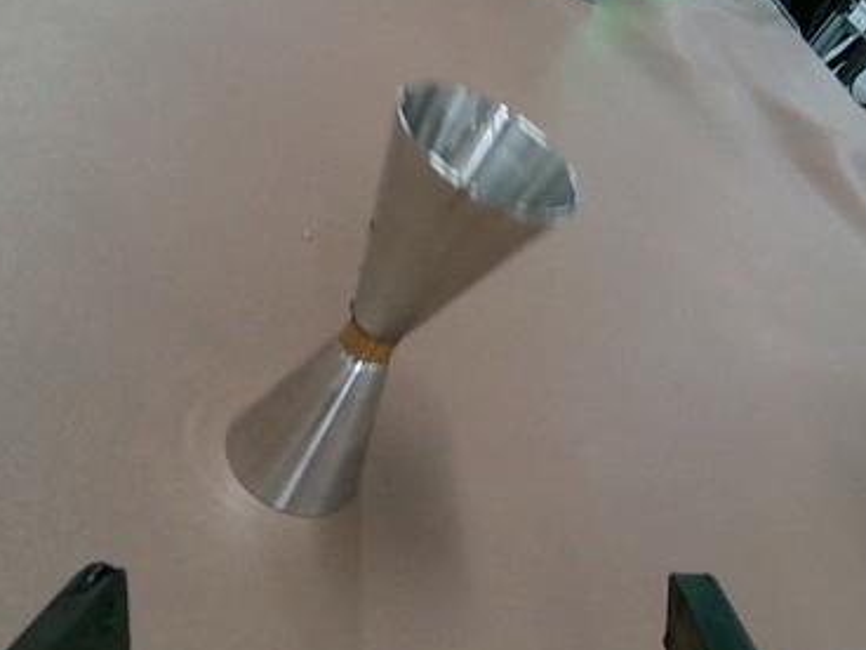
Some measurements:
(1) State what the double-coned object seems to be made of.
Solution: It seems to be made of shiny, silvery metal.
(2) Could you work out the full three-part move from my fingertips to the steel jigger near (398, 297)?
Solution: left: 0.005 meters / up: 0.044 meters / forward: 0.063 meters
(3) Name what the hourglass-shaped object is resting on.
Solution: A pinkish-tan surface
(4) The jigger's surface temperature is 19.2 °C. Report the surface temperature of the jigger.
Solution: 19.2 °C
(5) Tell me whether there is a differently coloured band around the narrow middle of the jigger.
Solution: Yes, there is a golden-brown band around its narrow middle.
